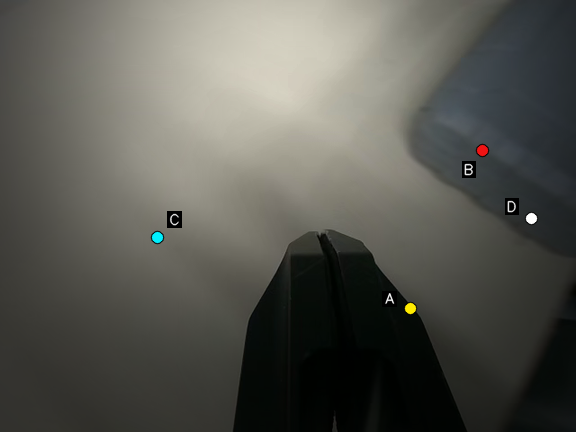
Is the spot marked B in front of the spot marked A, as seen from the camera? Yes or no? No
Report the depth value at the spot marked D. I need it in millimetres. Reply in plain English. Along the camera's viewing axis, the spot marked D is 191 millimetres out.
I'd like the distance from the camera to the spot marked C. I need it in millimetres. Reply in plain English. The distance between the lens and the spot marked C is 180 millimetres.
